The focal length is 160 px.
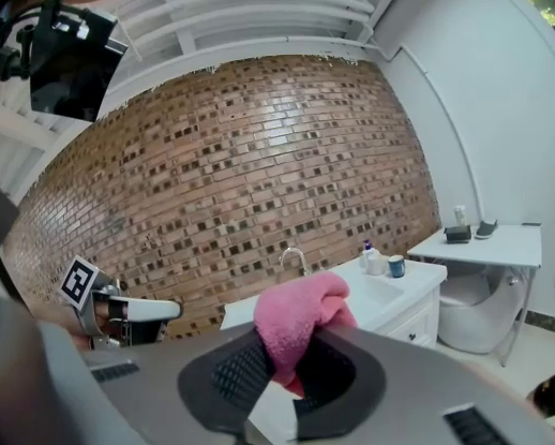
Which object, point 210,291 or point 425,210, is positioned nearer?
point 210,291

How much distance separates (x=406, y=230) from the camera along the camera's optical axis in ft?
3.30

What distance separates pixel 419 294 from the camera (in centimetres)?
44.3

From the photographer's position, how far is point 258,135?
0.94 meters

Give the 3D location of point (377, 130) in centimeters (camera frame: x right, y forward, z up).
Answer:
(75.6, 103.3, 72.3)

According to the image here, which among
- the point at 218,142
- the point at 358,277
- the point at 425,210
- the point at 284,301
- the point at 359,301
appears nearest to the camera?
the point at 284,301

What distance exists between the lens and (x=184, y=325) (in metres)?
0.82

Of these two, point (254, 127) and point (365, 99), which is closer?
point (254, 127)

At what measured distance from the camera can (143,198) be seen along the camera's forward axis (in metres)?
0.84

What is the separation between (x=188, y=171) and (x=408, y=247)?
5.251 ft

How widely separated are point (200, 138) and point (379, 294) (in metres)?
1.32

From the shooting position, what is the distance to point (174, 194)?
86.4cm

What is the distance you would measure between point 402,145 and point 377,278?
3.636 feet

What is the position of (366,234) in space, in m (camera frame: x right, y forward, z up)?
(0.586, 0.968, -0.071)

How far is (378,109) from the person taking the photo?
1.05 meters

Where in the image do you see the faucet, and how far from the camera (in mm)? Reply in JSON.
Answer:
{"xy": [303, 262], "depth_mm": 840}

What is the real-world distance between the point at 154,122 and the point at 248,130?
671 mm

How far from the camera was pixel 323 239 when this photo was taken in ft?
3.06

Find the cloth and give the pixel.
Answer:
[299, 322]
